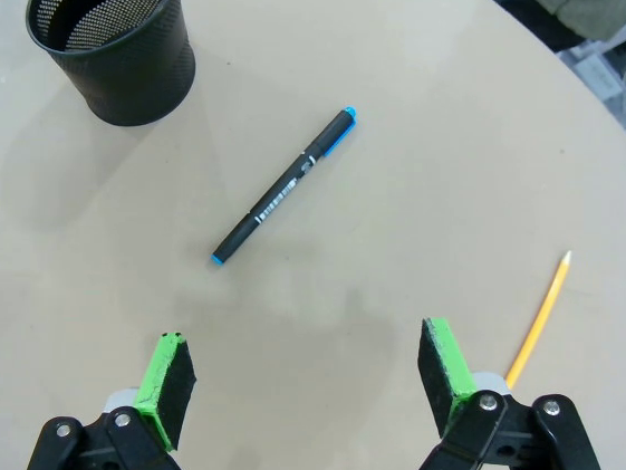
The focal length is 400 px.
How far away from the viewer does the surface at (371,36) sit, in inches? about 10.9 inches
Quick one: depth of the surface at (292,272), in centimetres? about 24.8 centimetres
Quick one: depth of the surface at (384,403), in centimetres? about 24.9 centimetres
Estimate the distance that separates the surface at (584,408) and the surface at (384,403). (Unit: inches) about 7.9 inches
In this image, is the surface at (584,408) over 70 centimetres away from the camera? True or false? false
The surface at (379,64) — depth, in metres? about 0.276 metres
